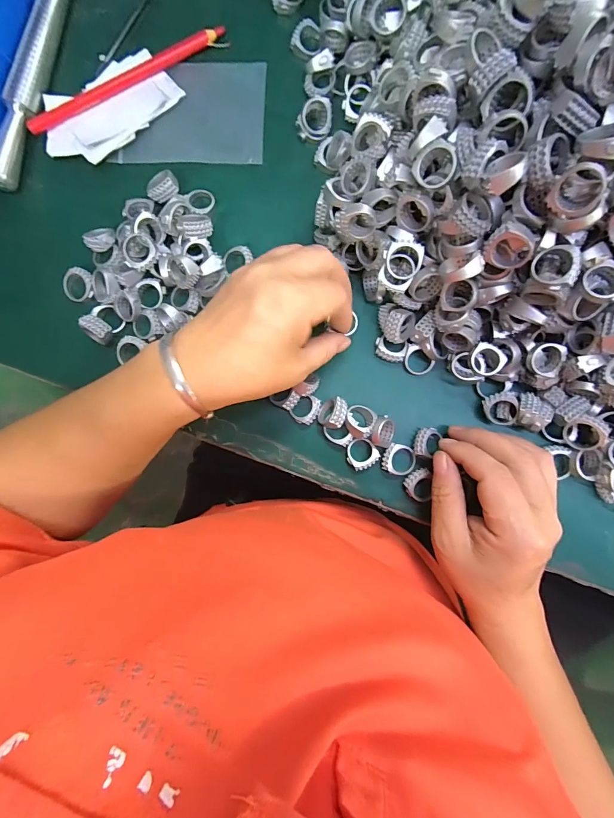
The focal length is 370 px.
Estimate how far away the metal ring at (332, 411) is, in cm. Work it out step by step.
Edges: (335, 397), (335, 429)
Physical span: about 2.4 cm
Span in pixels = 429 - 397 = 32 px
Depth = focal length * physical span / span in pixels = 370 * 2.4 / 32 = 27.8 cm
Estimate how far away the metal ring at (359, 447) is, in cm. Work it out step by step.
Edges: (346, 454), (380, 455)
Physical span: about 2.6 cm
Span in pixels = sqrt((380 - 346)^2 + (455 - 454)^2) = 34 px
Depth = focal length * physical span / span in pixels = 370 * 2.6 / 34 = 28.3 cm
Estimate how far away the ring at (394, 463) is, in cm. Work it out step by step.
Edges: (381, 459), (415, 459)
Physical span: about 2.5 cm
Span in pixels = 415 - 381 = 34 px
Depth = focal length * physical span / span in pixels = 370 * 2.5 / 34 = 27.2 cm
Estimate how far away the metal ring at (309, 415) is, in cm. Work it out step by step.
Edges: (316, 397), (296, 422)
Physical span: about 2.4 cm
Span in pixels = sqrt((316 - 296)^2 + (422 - 397)^2) = 32 px
Depth = focal length * physical span / span in pixels = 370 * 2.4 / 32 = 27.8 cm
